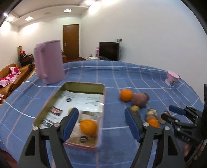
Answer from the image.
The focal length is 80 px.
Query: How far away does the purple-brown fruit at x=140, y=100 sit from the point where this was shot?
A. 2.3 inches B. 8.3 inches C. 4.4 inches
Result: B
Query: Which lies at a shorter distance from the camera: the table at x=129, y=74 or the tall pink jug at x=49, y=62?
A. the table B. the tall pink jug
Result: B
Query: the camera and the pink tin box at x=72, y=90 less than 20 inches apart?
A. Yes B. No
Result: A
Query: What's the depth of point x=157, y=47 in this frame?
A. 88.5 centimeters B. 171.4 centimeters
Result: A
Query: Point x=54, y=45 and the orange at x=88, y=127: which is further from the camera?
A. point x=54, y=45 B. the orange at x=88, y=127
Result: A
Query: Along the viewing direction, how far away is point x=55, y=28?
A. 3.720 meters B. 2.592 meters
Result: B
